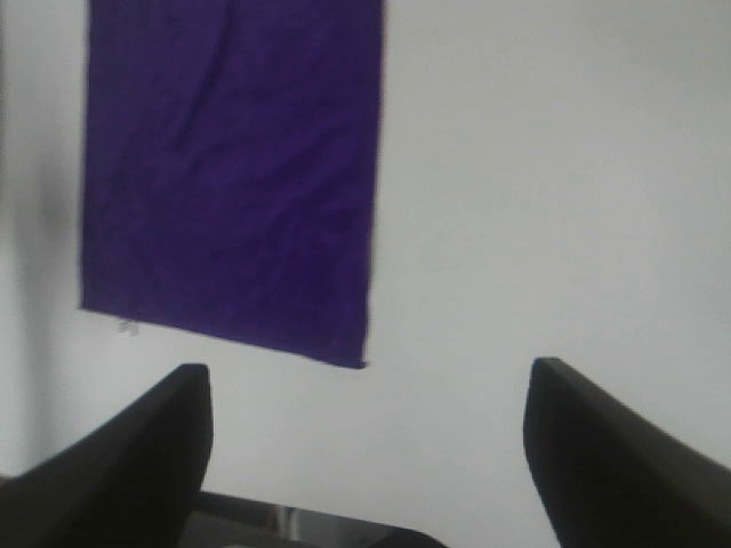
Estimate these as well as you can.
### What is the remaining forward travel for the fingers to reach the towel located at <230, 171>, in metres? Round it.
0.32 m

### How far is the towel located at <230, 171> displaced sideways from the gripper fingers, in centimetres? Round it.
9 cm to the left

